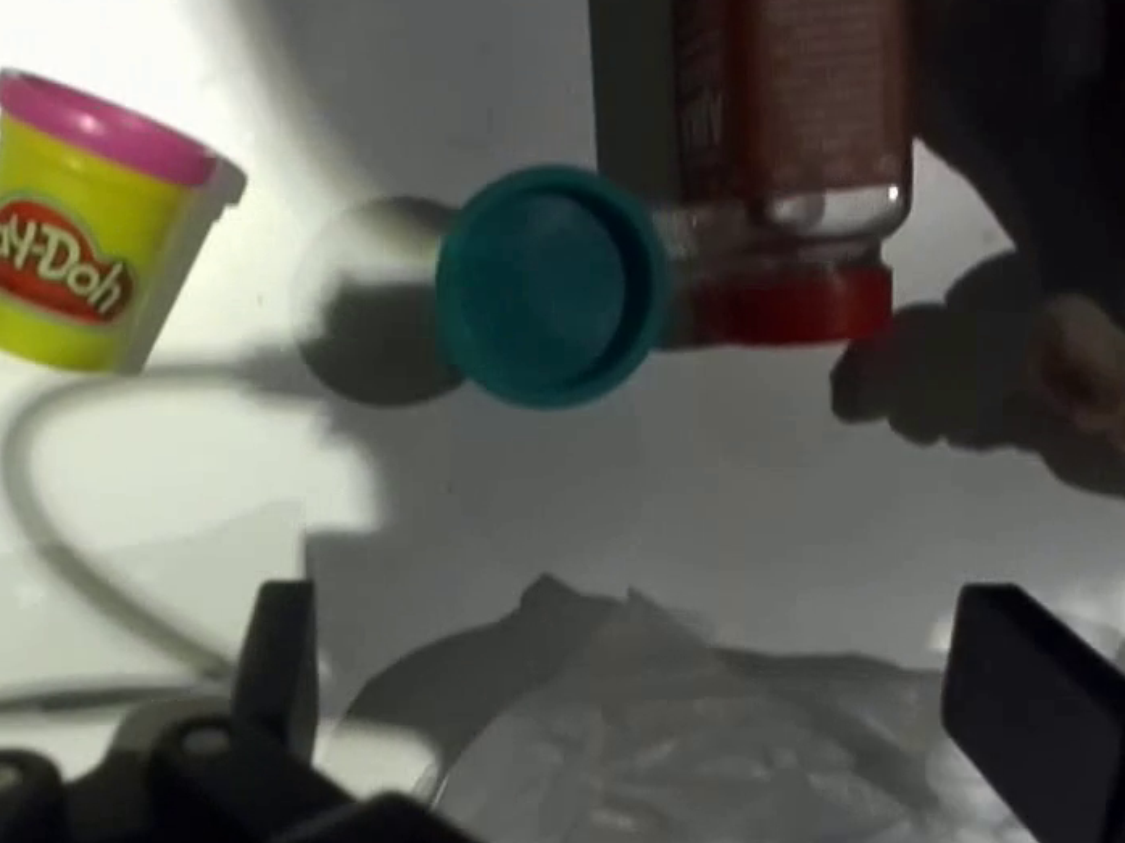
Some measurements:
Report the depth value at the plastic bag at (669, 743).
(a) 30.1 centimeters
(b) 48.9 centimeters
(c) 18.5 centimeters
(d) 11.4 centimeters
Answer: a
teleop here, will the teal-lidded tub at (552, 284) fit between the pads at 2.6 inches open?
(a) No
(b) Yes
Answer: b
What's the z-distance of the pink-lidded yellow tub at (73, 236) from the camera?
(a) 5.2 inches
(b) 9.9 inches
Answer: b
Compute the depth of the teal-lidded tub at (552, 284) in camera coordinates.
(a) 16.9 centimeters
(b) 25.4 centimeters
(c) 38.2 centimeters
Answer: b
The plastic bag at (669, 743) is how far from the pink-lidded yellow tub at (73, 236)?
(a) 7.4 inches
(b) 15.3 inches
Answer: a
